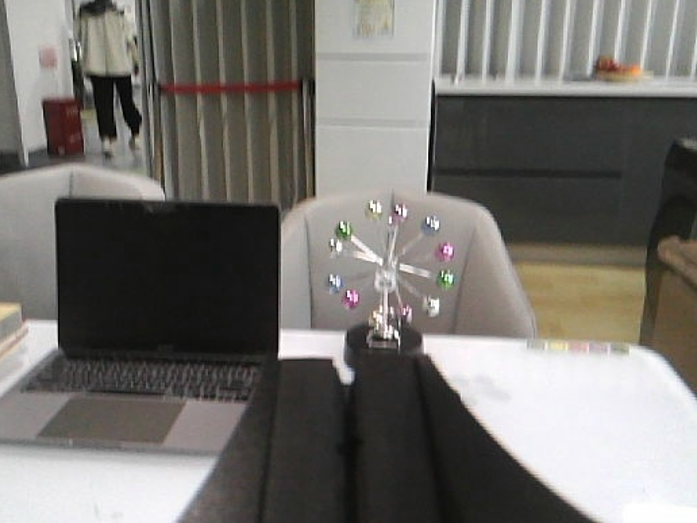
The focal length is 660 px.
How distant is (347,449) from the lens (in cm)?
9.4

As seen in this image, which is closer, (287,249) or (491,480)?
(491,480)

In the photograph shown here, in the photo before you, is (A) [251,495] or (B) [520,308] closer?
(A) [251,495]

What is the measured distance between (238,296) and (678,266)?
4.057ft

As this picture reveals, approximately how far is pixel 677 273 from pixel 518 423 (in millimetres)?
1115

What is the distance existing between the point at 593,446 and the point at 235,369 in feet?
1.394

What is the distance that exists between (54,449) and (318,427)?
2.303 ft

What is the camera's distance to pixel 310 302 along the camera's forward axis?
1.161 metres

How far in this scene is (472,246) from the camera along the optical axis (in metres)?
1.094

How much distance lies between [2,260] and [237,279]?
0.640 meters

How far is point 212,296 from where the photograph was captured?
2.881 ft

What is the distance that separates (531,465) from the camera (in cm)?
69.8

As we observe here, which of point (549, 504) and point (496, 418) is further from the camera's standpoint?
point (496, 418)

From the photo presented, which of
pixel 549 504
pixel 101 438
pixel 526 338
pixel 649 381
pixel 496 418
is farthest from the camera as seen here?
pixel 526 338

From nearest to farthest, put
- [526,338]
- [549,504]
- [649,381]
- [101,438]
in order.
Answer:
[549,504]
[101,438]
[649,381]
[526,338]

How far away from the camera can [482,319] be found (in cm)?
105.1

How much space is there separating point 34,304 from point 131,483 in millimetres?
749

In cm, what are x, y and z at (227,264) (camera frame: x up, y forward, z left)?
(-0.3, 86.9, 15.8)

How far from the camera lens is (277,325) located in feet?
2.887

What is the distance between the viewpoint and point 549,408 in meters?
0.794

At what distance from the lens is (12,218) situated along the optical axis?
1.259 m

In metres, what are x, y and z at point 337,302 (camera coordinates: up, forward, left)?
(-0.070, 1.152, 0.020)

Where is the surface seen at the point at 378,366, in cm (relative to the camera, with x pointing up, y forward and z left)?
(-1.8, 11.4, -0.5)
